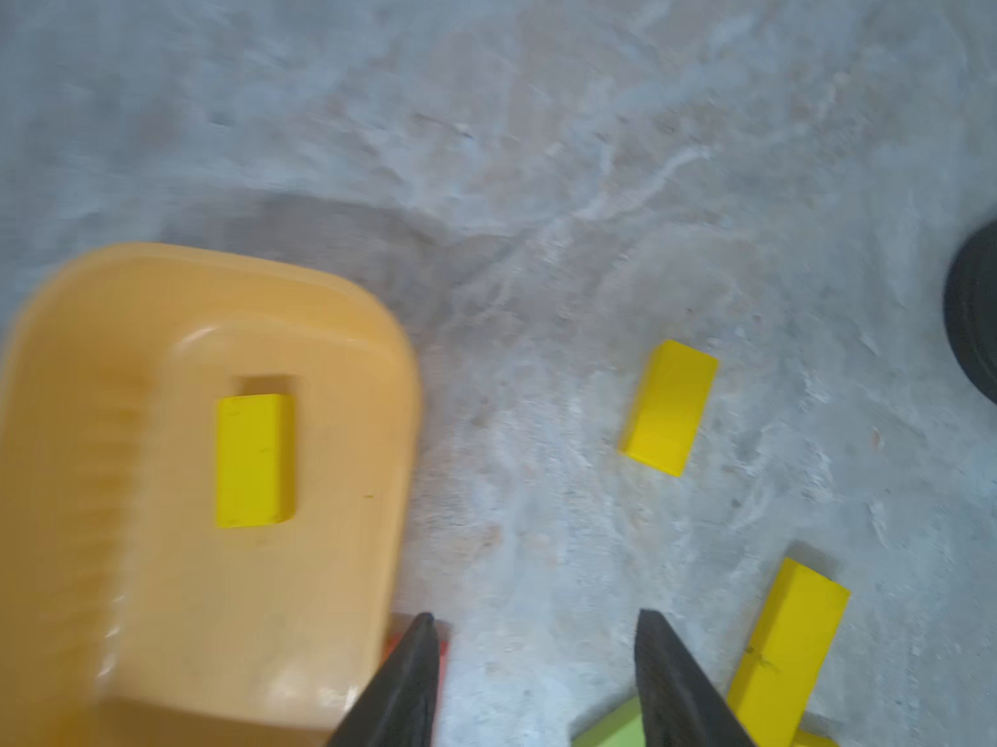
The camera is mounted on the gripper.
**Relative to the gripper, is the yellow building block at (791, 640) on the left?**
no

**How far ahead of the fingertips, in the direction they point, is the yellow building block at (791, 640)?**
Around 0.081 m to go.

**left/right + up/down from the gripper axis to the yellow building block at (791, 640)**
It's 0.127 m to the right and 0.124 m down in the gripper's frame.

